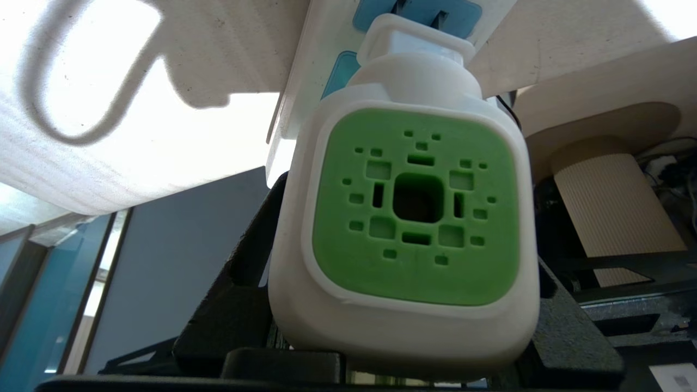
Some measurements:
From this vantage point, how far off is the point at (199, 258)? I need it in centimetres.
102.5 centimetres.

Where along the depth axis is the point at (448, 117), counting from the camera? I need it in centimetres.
7.6 centimetres.

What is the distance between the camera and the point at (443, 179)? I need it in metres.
0.072 metres.

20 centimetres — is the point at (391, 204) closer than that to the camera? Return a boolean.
True

